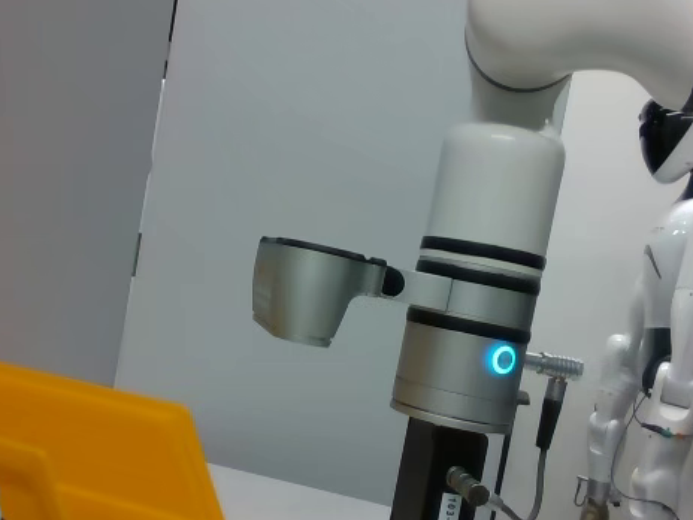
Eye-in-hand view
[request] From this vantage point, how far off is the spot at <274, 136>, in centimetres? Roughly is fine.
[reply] It's about 89 cm away.
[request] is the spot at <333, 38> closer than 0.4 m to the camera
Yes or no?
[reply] No
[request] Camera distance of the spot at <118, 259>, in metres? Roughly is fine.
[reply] Estimated at 0.86 m.
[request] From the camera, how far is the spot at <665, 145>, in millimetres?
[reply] Approximately 2063 mm.
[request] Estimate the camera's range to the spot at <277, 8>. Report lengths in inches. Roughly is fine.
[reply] Somewhere near 35 in.
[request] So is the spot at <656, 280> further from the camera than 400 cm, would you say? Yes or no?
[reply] No
